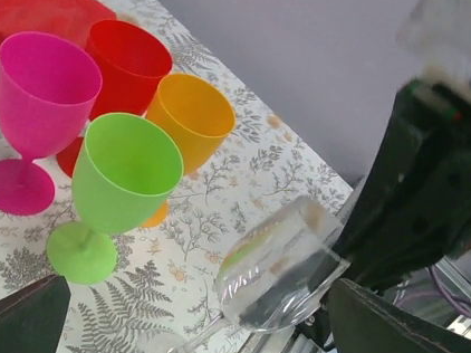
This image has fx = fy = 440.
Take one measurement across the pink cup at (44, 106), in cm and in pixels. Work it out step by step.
True size ≈ 18.2 cm
Endpoints: (31, 214), (54, 35)
Size in pixels = √((54 - 31)² + (214 - 35)²) = 180 px
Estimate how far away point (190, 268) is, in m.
0.521
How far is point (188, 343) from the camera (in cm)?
46.7
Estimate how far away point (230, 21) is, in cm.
81.9
